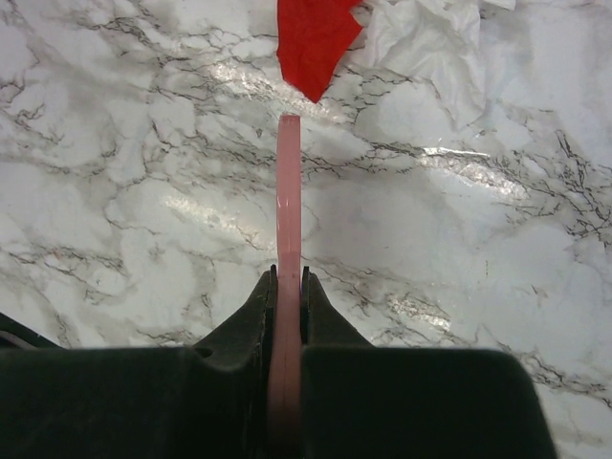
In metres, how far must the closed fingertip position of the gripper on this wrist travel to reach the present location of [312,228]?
0.153

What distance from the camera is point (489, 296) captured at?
0.929 ft

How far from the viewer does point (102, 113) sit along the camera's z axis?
318 millimetres

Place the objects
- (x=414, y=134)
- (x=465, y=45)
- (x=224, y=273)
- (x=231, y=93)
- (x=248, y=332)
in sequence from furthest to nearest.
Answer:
1. (x=224, y=273)
2. (x=231, y=93)
3. (x=414, y=134)
4. (x=465, y=45)
5. (x=248, y=332)

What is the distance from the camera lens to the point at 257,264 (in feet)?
1.034

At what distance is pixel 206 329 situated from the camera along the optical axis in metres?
0.336

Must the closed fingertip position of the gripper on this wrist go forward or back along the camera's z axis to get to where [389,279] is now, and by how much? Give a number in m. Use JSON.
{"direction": "forward", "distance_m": 0.147}

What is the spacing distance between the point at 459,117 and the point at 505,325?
16.0 centimetres

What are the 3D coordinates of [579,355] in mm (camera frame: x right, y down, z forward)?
(202, 93, 278)

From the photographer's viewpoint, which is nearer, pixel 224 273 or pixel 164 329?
pixel 224 273

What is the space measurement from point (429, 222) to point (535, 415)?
10.36 inches

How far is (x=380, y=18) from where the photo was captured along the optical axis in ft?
0.783

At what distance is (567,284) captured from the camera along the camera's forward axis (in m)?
0.271

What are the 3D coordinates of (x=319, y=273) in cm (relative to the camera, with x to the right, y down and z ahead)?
(0.9, 3.4, 30.6)

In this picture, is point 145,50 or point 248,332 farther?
point 145,50

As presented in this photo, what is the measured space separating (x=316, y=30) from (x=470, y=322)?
0.805ft

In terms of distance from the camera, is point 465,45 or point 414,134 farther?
point 414,134

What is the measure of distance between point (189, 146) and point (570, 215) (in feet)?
0.959

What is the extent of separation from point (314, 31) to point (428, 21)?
7.7cm

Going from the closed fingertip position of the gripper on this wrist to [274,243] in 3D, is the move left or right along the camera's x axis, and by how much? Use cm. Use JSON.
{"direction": "left", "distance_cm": 2.1}

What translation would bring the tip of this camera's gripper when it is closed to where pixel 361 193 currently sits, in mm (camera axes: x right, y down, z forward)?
(47, -49, 139)

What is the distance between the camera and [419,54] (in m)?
0.261

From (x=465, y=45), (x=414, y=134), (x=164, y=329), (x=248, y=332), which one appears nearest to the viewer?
(x=248, y=332)

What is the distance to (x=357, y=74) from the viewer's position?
273 millimetres

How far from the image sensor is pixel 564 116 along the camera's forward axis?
0.828 ft

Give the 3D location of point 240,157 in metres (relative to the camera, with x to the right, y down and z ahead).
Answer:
(-0.055, -0.060, 0.302)
